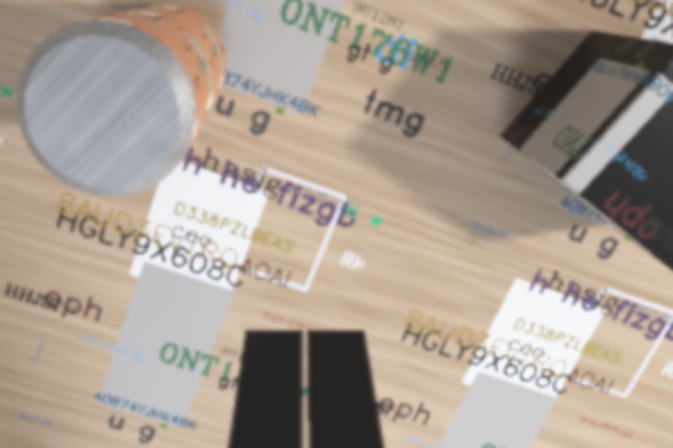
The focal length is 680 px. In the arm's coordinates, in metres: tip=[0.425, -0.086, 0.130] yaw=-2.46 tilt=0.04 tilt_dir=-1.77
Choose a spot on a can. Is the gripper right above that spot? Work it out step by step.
Can: at (119, 96)
Spot straight below the gripper: (290, 138)
Error right in the picture ~ -0.051 m
Error up in the picture ~ 0.044 m
Picture right, in the arm's axes = (cos(yaw), sin(yaw)) = (cos(-2.46), sin(-2.46)) = (-0.777, -0.630)
Picture up, in the arm's axes = (-sin(yaw), cos(yaw)) = (0.630, -0.777)
Move = error right * picture right + error up * picture up = -0.051 * (-0.777, -0.630) + 0.044 * (0.630, -0.777) = (0.067, -0.002) m
New position = tip + move = (0.425, -0.086) + (0.067, -0.002) = (0.492, -0.088) m
Length of the move = sqrt(0.067**2 + (-0.002)**2) = 0.067 m
Lined up (within 0.02 m)? 0.067 >= 0.02, so no
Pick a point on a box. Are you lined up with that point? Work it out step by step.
Box: at (660, 151)
Spot straight below the gripper: (290, 138)
Error right in the picture ~ 0.140 m
Error up in the picture ~ 0.010 m
Picture right, in the arm's axes = (cos(yaw), sin(yaw)) = (cos(-2.46), sin(-2.46)) = (-0.777, -0.630)
Picture up, in the arm's axes = (-sin(yaw), cos(yaw)) = (0.630, -0.777)
Move = error right * picture right + error up * picture up = 0.140 * (-0.777, -0.630) + 0.010 * (0.630, -0.777) = (-0.102, -0.096) m
New position = tip + move = (0.425, -0.086) + (-0.102, -0.096) = (0.323, -0.182) m
Length of the move = sqrt((-0.102)**2 + (-0.096)**2) = 0.140 m
Lined up (within 0.02 m)? 0.140 >= 0.02, so no
